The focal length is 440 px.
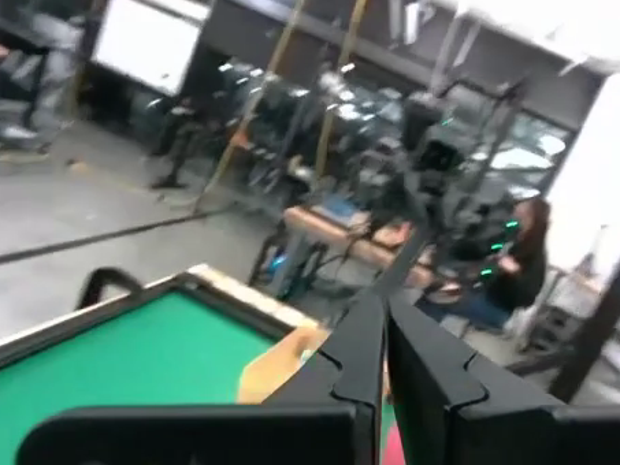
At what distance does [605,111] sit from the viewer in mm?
4053

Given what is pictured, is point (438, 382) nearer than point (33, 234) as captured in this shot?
Yes

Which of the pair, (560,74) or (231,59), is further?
(231,59)

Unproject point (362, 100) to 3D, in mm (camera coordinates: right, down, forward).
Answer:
(552, -1384, 4647)

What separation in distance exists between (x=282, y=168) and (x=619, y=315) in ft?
13.19

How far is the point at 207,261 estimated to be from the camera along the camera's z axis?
3.35 metres

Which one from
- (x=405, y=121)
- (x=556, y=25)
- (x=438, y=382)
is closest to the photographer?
(x=438, y=382)

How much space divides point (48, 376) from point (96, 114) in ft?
18.65

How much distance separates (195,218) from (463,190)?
150.73 inches

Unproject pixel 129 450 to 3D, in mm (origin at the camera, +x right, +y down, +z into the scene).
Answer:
(-15, 18, 37)

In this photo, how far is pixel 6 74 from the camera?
4.17 m

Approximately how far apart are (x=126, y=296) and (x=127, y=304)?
18mm

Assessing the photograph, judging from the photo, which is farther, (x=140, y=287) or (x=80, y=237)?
(x=80, y=237)

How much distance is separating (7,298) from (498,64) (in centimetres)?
441.7

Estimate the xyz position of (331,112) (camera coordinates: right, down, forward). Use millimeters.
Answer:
(240, -1266, 4711)

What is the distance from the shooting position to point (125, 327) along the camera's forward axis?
70.0cm

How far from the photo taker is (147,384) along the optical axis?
1.961 feet

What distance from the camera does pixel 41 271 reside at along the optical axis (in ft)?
7.71

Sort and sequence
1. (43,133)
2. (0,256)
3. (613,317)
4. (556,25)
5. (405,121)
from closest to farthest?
(405,121), (613,317), (0,256), (556,25), (43,133)

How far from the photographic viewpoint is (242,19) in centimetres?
480.1

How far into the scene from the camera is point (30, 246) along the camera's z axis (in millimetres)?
2542

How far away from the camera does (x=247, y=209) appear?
16.594 feet

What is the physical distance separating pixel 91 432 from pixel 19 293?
2459 mm
